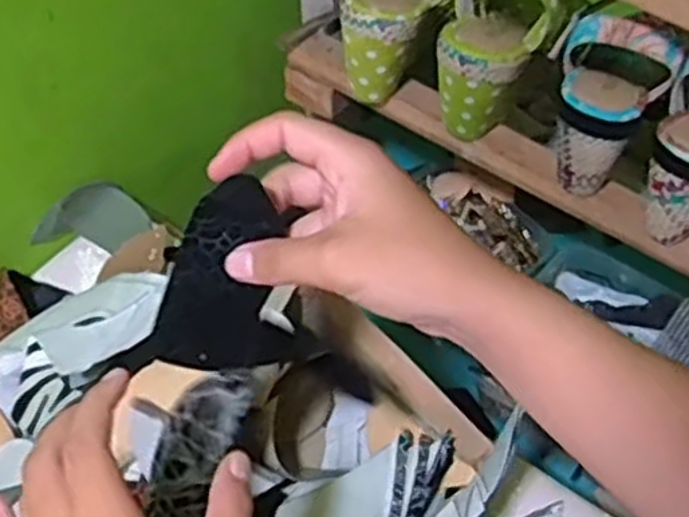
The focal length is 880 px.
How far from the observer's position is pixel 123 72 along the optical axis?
71.5cm

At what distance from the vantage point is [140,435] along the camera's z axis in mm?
528

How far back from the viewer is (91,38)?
0.665m

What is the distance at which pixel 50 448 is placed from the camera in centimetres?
34.6

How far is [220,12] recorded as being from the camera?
2.560ft

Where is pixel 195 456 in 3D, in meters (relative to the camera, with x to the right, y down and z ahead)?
(-0.084, 0.111, 0.494)

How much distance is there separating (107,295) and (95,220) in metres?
0.137

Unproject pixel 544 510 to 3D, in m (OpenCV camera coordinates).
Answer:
(0.143, 0.181, 0.618)

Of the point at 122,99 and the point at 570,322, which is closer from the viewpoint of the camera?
the point at 570,322

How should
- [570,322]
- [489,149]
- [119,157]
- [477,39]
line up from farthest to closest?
[119,157] > [489,149] > [477,39] > [570,322]

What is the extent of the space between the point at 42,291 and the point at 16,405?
6.05 inches

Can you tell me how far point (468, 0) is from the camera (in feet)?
2.196

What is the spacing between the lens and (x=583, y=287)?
0.861m

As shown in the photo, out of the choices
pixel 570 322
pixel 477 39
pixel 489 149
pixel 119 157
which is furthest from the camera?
pixel 119 157

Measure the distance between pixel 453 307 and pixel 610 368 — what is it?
70mm

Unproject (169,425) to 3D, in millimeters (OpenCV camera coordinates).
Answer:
(-104, 99, 526)

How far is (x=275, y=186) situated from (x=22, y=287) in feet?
1.316

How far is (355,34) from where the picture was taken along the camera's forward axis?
656mm

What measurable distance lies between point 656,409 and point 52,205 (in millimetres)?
522

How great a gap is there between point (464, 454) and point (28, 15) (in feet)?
1.351

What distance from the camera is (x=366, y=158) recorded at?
36.4cm

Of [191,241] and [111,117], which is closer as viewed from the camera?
[191,241]
